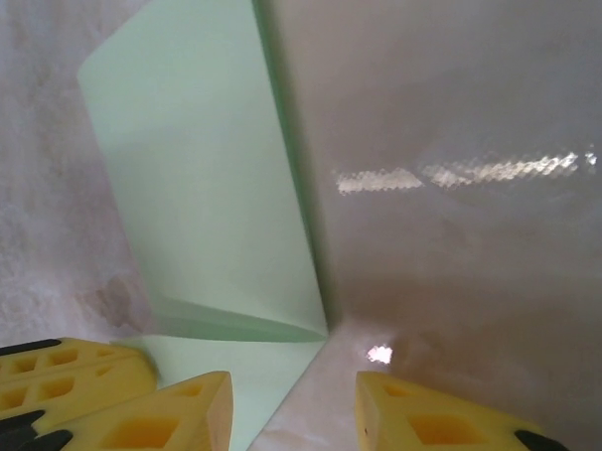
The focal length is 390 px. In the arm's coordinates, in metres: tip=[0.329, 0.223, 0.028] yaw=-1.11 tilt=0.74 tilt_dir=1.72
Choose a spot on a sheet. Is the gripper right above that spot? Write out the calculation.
Sheet: at (249, 383)
Where the gripper would land: (335, 361)
Error right in the picture ~ -0.036 m
Error up in the picture ~ -0.022 m
Picture right, in the arm's axes = (cos(yaw), sin(yaw)) = (cos(-1.11), sin(-1.11)) = (0.445, -0.896)
Picture up, in the arm's axes = (-sin(yaw), cos(yaw)) = (0.896, 0.445)
Move = error right * picture right + error up * picture up = -0.036 * (0.445, -0.896) + (-0.022) * (0.896, 0.445) = (-0.036, 0.022) m
Goal = tip + move = (0.329, 0.223) + (-0.036, 0.022) = (0.293, 0.245) m
Length of the move = sqrt((-0.036)**2 + 0.022**2) = 0.042 m
Lined up (within 0.02 m)? 0.042 >= 0.02, so no
